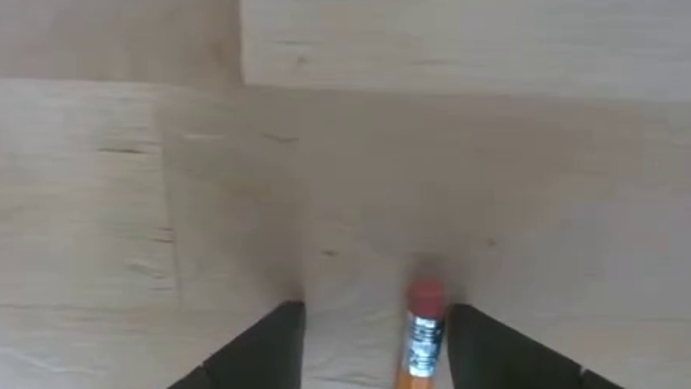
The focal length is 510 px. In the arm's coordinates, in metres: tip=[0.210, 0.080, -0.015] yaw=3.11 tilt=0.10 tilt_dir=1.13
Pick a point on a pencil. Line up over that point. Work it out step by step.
Pencil: at (426, 293)
Spot straight below the gripper: (383, 321)
Gap right in the picture ≈ 0.008 m
Gap up in the picture ≈ 0.011 m
Picture right, in the arm's axes = (cos(yaw), sin(yaw)) = (cos(3.11), sin(3.11)) = (-1.000, 0.032)
Picture up, in the arm's axes = (-sin(yaw), cos(yaw)) = (-0.032, -1.000)
Move = gap right × picture right + gap up × picture up = 0.008 × (-1.000, 0.032) + 0.011 × (-0.032, -1.000) = (-0.008, -0.011) m
Target = tip + move = (0.210, 0.080) + (-0.008, -0.011) = (0.202, 0.069) m
Distance to move = √((-0.008)² + (-0.011)²) = 0.014 m
Lined up already (within 0.02 m)? 0.014 < 0.02, so yes
